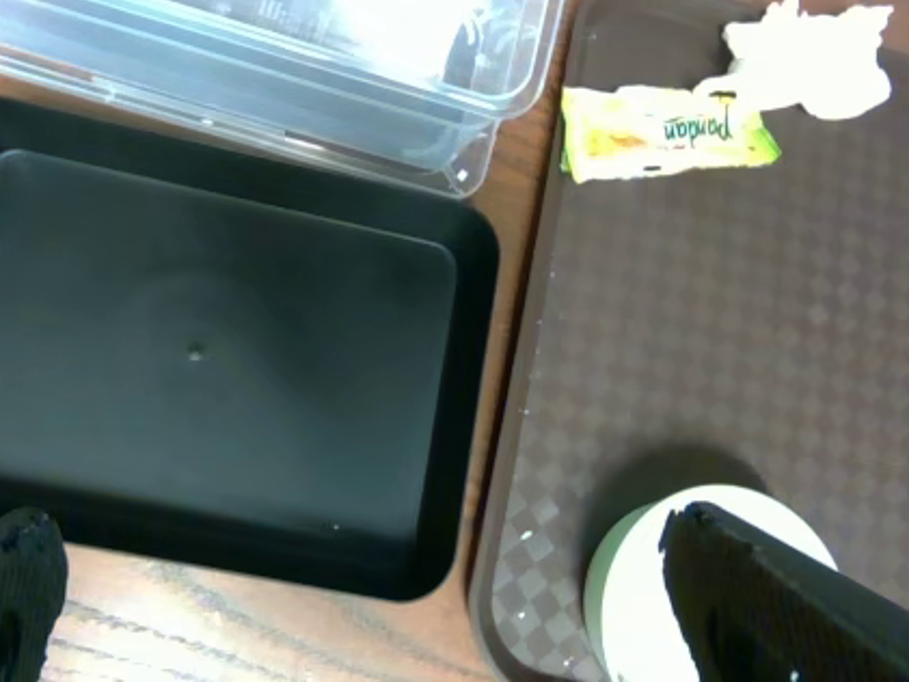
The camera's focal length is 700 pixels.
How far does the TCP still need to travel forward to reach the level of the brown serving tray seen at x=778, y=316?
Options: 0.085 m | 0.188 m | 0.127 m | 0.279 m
0.279 m
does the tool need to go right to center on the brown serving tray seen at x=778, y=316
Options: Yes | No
Yes
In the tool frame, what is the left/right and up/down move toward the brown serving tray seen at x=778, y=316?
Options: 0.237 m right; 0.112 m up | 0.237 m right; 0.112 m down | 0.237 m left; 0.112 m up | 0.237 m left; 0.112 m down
0.237 m right; 0.112 m down
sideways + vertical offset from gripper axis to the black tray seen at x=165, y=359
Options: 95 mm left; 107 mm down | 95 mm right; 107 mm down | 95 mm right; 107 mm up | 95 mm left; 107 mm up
95 mm left; 107 mm down
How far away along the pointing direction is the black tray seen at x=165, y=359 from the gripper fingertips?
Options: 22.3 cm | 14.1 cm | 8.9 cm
22.3 cm
